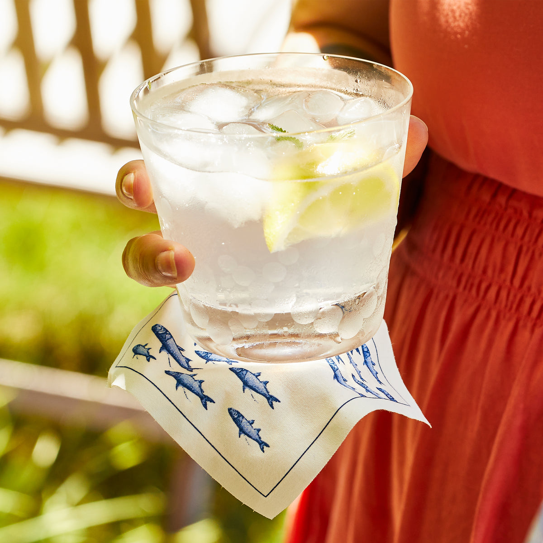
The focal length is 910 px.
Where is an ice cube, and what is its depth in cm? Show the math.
Pixel: (219, 101)
Endpoints: (179, 98), (256, 103)
Span in pixels = √((256 - 179)² + (103 - 98)²) = 77 px
Physical span ≈ 2.8 cm
Distance from the camera = focal length × physical span / span in pixels = 910 × 2.8 / 77 = 33.1 cm
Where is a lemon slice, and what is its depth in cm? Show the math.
Pixel: (328, 196)
Endpoints: (263, 220), (394, 171)
Span in pixels = √((394 - 263)² + (220 - 171)²) = 140 px
Physical span ≈ 4.5 cm
Distance from the camera = focal length × physical span / span in pixels = 910 × 4.5 / 140 = 29.2 cm
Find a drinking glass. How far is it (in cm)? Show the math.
Pixel: (278, 196)
Endpoints: (261, 55), (296, 359)
Span in pixels = √((296 - 261)² + (359 - 55)²) = 306 px
Physical span ≈ 10.3 cm
Distance from the camera = focal length × physical span / span in pixels = 910 × 10.3 / 306 = 30.6 cm
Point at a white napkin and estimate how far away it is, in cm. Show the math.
Pixel: (255, 404)
Endpoints: (108, 383), (427, 421)
Span in pixels = √((427 - 108)² + (421 - 383)²) = 321 px
Physical span ≈ 11.5 cm
Distance from the camera = focal length × physical span / span in pixels = 910 × 11.5 / 321 = 32.6 cm
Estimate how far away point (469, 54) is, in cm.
37.0
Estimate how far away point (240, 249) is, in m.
0.29
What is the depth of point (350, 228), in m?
0.30
